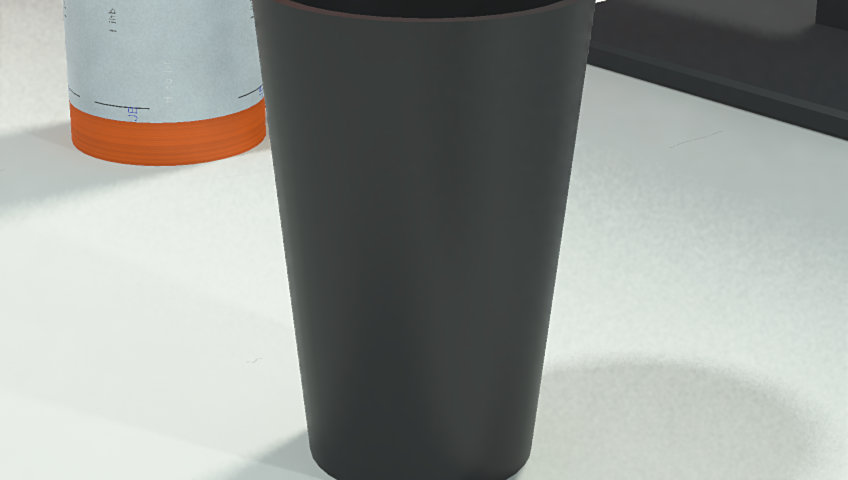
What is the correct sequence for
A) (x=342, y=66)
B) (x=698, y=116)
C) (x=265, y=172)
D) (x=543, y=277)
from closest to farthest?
(x=342, y=66), (x=543, y=277), (x=265, y=172), (x=698, y=116)

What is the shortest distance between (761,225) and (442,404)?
20.1cm

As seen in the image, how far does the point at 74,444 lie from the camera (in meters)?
0.437

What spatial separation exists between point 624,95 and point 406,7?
278 millimetres

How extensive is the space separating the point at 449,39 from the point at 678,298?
176 mm

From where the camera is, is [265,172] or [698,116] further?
[698,116]

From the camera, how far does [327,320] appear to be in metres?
0.403

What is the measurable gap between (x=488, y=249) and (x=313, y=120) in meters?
0.045

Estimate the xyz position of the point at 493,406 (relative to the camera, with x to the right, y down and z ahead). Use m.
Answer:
(0.015, 0.036, 0.409)

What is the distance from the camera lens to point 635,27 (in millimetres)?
752

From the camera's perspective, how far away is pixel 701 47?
0.725 m

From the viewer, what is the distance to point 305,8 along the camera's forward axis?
37.3 centimetres

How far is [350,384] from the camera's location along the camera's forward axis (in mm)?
406

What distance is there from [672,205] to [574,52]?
211 mm

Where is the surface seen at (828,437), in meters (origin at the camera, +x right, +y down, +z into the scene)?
(0.095, 0.046, 0.443)

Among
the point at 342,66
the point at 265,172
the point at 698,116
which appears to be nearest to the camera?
the point at 342,66

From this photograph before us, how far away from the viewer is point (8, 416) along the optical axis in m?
0.450

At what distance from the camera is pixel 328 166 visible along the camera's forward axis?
0.384 metres

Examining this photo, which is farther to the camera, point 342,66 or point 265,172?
point 265,172

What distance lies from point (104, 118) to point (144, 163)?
0.020 metres

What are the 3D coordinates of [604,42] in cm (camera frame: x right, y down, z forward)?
(7.0, -7.7, 73.1)

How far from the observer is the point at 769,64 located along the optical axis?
2.308 ft
